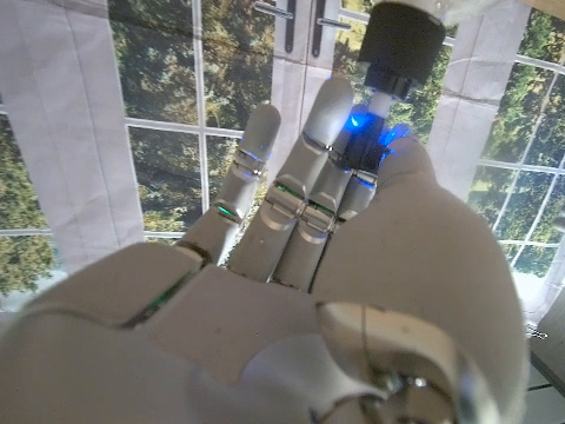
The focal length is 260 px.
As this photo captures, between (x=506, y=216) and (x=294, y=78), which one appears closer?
(x=294, y=78)

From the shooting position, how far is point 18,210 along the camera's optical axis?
54.2 cm

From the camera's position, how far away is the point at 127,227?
0.57m

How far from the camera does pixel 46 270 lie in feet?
1.97

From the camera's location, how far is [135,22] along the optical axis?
43.5 centimetres

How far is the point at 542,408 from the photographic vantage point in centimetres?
132.5

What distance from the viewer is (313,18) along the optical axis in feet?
1.44

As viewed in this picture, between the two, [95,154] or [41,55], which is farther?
[95,154]

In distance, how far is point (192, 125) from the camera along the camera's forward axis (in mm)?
499

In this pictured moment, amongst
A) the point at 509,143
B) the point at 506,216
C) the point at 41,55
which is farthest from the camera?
the point at 506,216

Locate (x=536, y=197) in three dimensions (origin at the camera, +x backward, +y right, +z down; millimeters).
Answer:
(-619, 682, -37)

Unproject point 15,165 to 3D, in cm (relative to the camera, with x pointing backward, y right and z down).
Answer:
(-50.7, -43.1, -6.9)

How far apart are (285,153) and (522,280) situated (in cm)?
83.4

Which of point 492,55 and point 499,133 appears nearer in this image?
point 492,55

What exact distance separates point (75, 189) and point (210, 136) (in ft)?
0.83

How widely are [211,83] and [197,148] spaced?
0.11 metres

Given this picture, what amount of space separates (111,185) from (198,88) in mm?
231

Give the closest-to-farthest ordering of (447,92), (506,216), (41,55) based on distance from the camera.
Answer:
(41,55) → (447,92) → (506,216)

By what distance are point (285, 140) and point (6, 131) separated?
1.426 feet

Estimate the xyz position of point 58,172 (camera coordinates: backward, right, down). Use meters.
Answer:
(-0.519, -0.379, -0.061)

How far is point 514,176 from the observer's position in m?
0.59

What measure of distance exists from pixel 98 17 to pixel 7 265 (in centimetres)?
46.8

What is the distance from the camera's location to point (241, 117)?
49.8 centimetres
